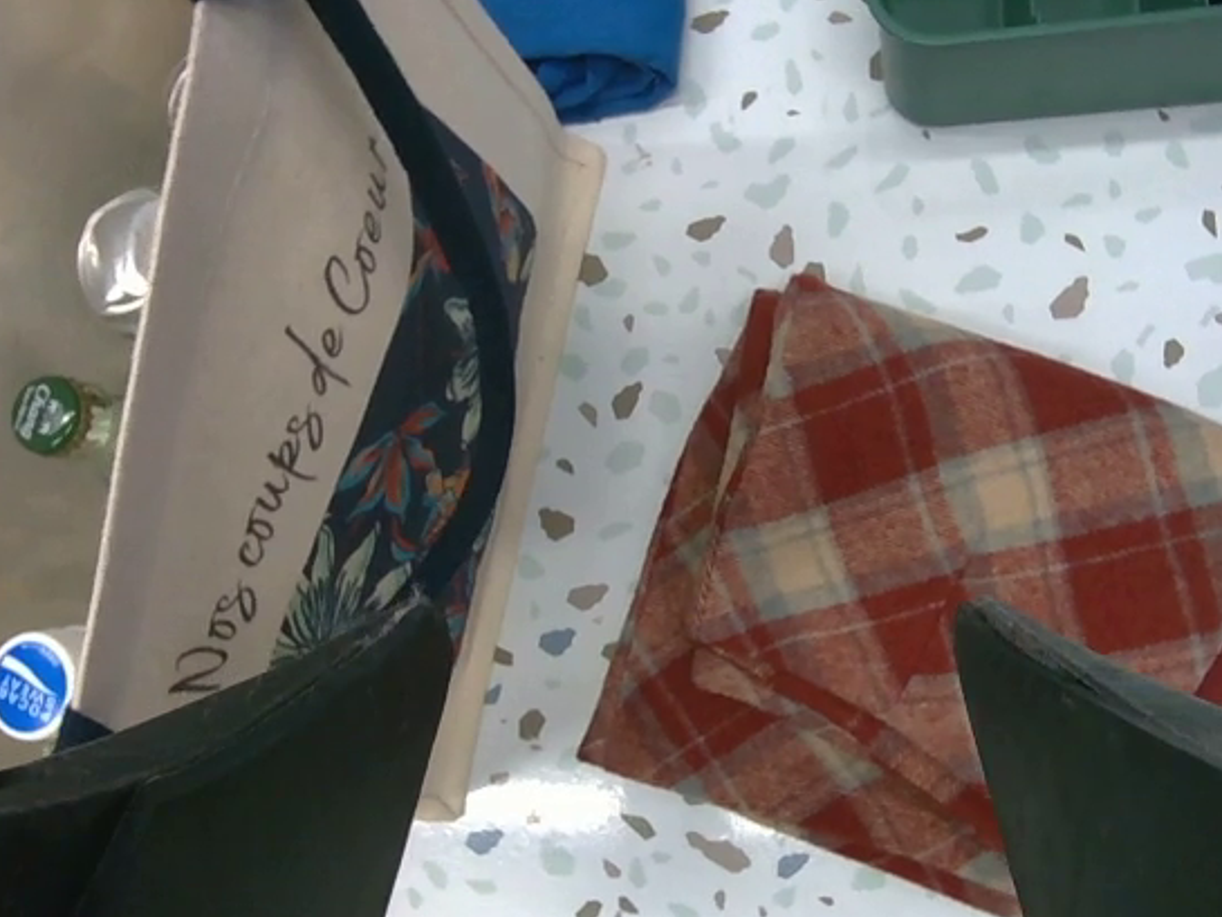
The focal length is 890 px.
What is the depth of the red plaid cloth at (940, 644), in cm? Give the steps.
True span ≈ 22.8 cm
Edge pixels: (861, 862), (1047, 357)
Apparent span = √((1047 − 861)² + (862 − 357)²) = 538 px
Distance from the camera = focal length × true span / apparent span = 890 × 22.8 / 538 = 37.7 cm
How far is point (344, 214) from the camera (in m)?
0.250
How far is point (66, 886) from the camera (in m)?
0.061
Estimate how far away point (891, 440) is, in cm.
36.5
